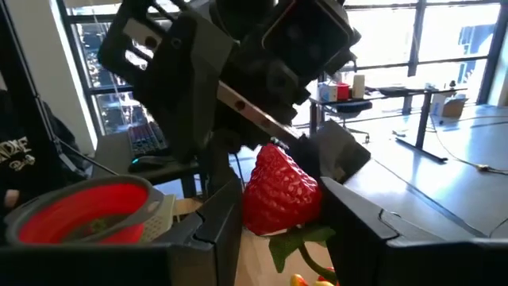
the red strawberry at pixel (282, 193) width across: 0.03 m
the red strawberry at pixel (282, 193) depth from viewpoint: 0.09 m
